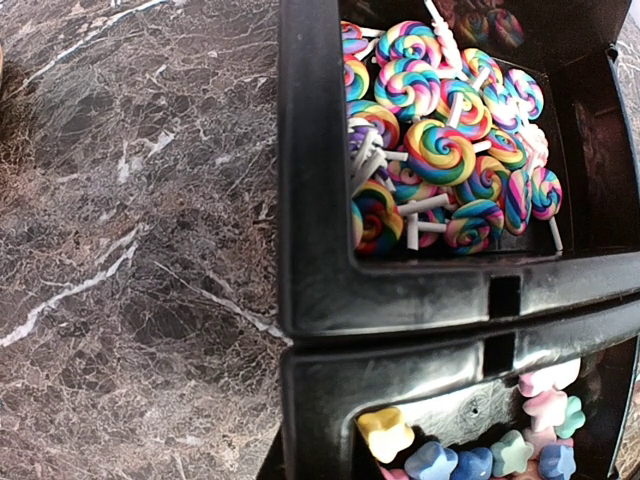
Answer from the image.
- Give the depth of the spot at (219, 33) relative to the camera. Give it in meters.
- Approximately 0.207 m
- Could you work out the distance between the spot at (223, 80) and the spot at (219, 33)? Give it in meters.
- Approximately 0.043 m
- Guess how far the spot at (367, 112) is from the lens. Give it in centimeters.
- Approximately 11.4 cm
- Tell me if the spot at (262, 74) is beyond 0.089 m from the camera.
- Yes
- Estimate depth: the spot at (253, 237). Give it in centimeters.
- Approximately 19.4 cm
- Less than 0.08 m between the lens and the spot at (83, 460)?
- No
